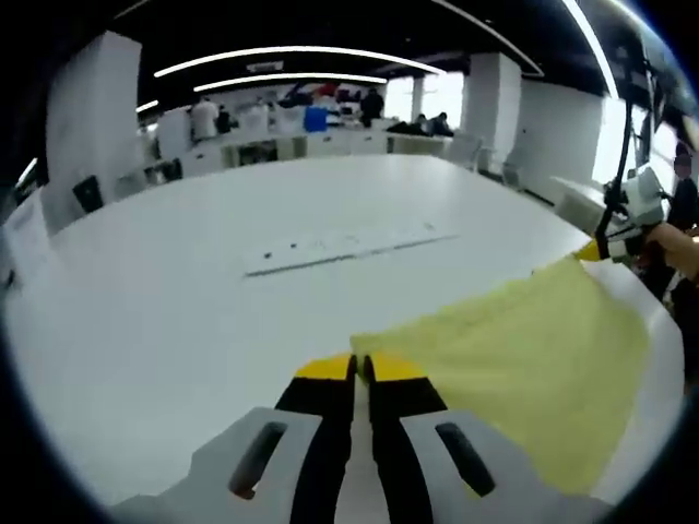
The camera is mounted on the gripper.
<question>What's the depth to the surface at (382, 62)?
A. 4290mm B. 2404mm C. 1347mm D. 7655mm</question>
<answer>A</answer>
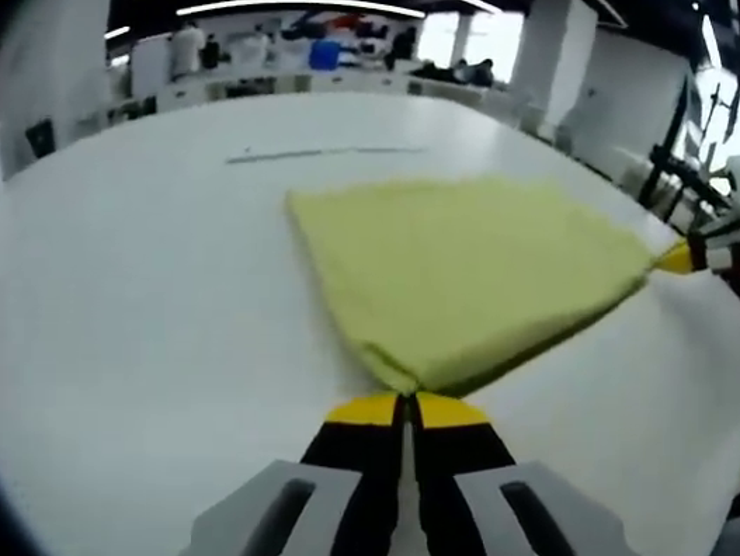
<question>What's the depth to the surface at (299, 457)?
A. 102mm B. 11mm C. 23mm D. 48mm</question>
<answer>A</answer>
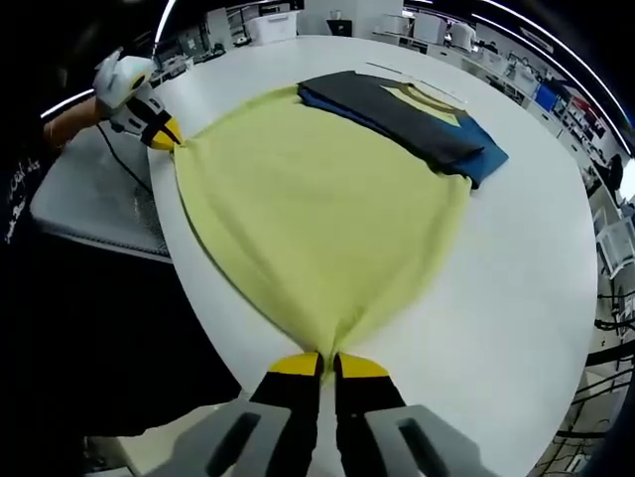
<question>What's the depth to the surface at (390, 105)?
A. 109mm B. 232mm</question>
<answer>B</answer>
